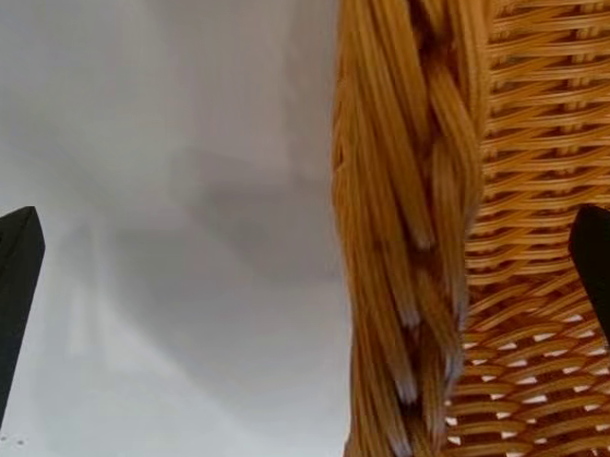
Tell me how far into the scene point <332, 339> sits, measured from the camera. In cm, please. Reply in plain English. In this image, the depth of point <332, 339> is roughly 20.7 centimeters.
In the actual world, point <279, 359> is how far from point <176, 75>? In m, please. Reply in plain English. The straight-line distance between point <279, 359> and point <176, 75> is 0.090 meters.
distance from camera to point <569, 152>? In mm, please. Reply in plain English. From the lens, point <569, 152> is about 184 millimeters away.
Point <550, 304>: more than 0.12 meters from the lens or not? yes
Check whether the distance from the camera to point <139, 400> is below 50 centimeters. yes
